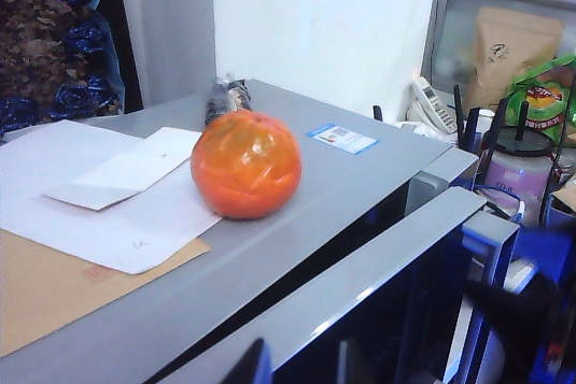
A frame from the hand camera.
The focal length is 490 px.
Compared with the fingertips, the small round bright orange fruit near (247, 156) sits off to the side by 61 mm to the left.
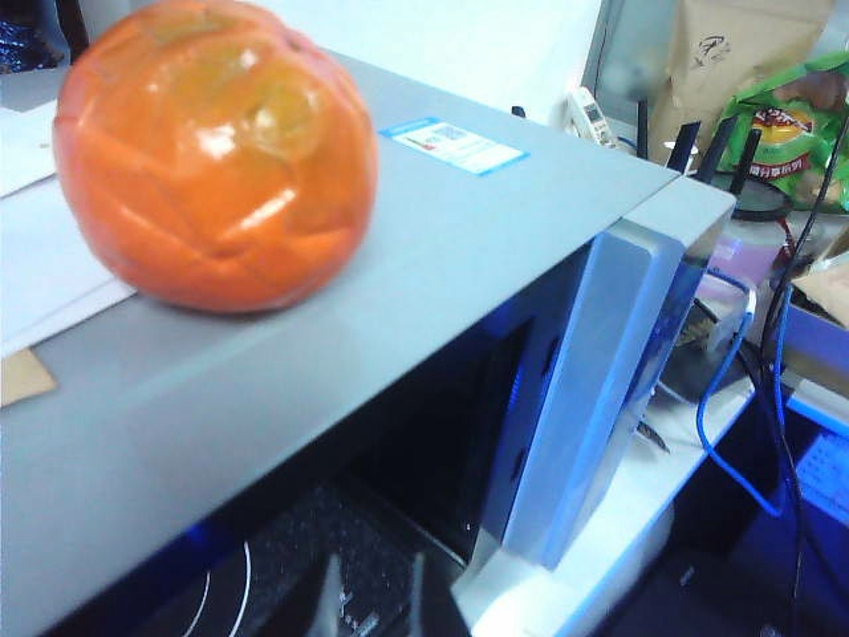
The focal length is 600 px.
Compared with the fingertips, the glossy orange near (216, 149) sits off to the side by 37 mm to the left.
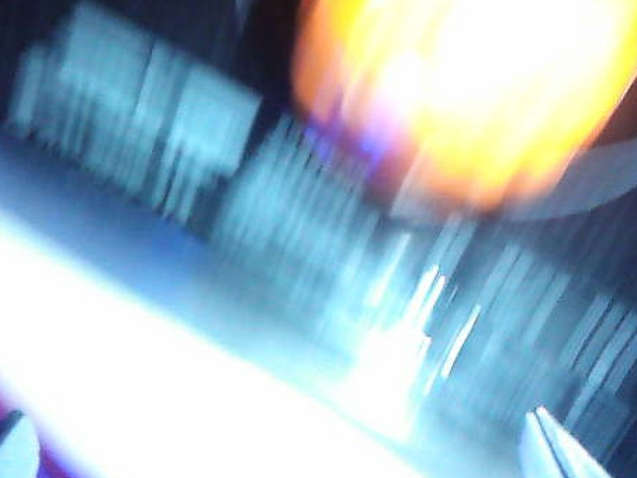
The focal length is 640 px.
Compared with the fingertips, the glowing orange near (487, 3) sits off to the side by 37 mm to the right.
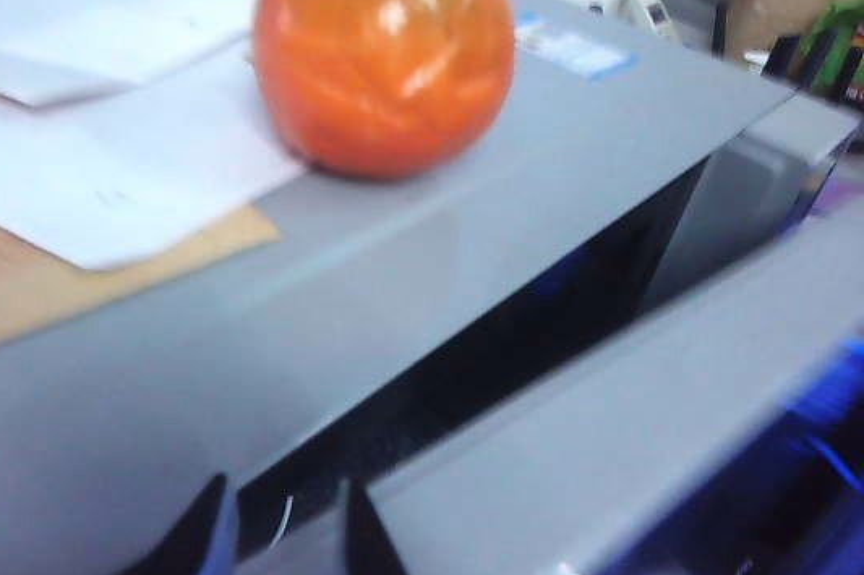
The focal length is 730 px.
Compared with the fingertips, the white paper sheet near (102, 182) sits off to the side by 60 mm to the left.
